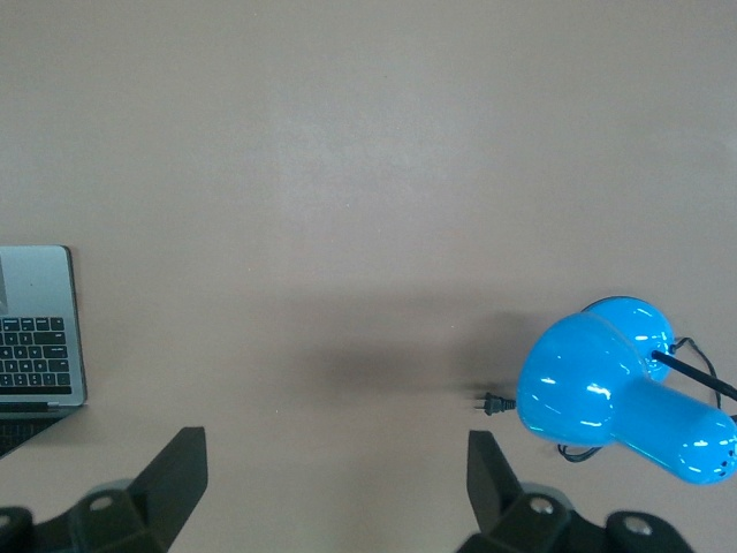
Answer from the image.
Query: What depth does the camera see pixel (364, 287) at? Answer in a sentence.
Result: In this image, the depth of pixel (364, 287) is roughly 0.564m.
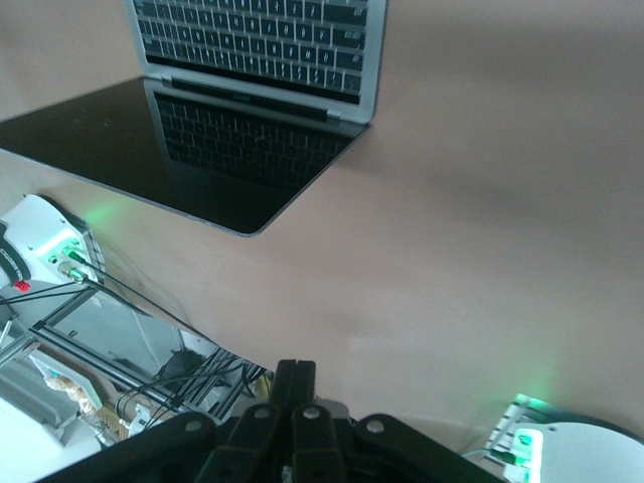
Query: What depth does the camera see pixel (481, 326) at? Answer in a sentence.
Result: In this image, the depth of pixel (481, 326) is roughly 0.481m.
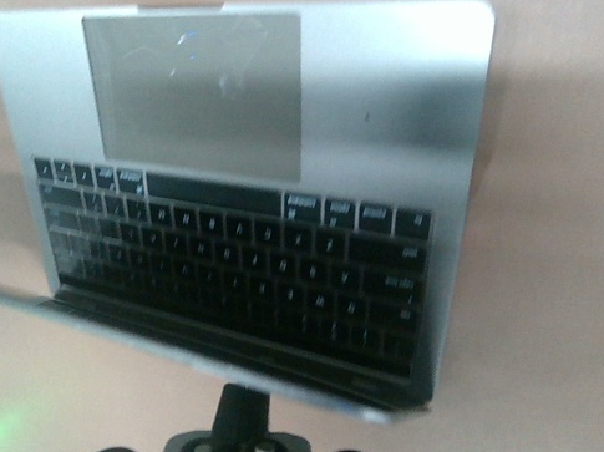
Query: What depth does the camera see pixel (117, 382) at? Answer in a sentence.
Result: In this image, the depth of pixel (117, 382) is roughly 0.400m.
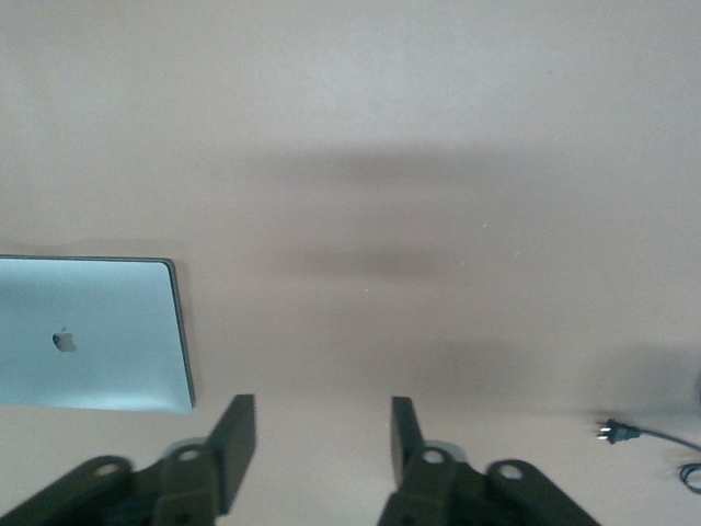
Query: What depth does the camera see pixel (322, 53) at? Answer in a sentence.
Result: In this image, the depth of pixel (322, 53) is roughly 0.412m.
